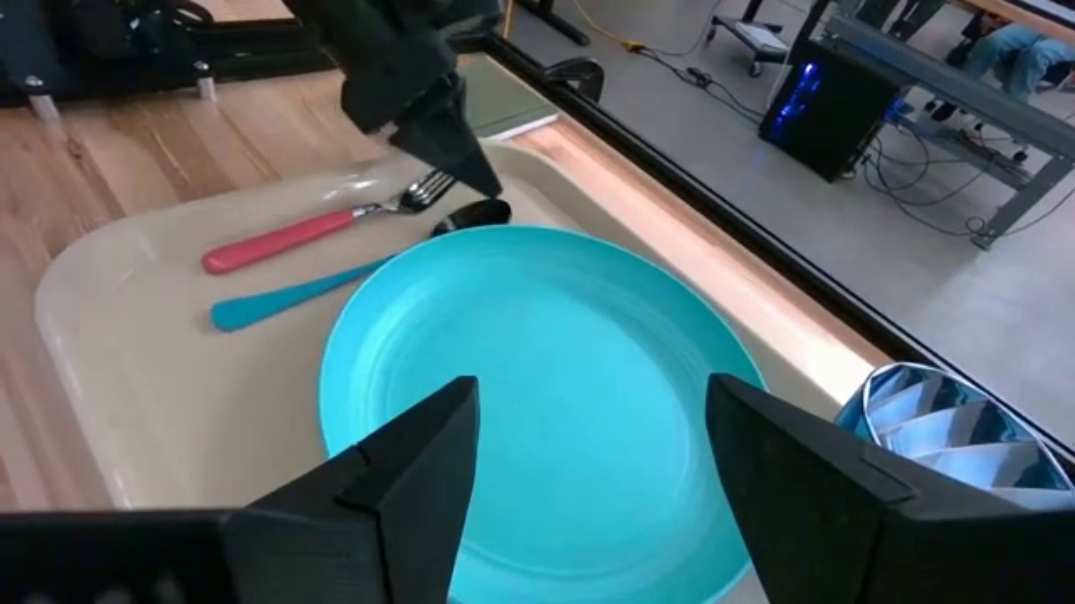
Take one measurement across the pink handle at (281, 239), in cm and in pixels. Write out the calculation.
True size ≈ 9.5 cm
Edges: (204, 265), (351, 217)
Size in pixels = sqrt((351 - 204)^2 + (265 - 217)^2) = 155 px
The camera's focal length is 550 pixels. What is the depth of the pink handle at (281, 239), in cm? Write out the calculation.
Depth = focal length * true size / size in pixels = 550 * 9.5 / 155 = 33.7 cm
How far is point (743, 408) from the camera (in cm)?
8.9
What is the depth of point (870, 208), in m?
2.60
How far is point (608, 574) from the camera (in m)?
0.26
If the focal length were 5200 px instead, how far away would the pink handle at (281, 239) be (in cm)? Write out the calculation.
Depth = focal length * true size / size in pixels = 5200 * 9.5 / 155 = 318.7 cm
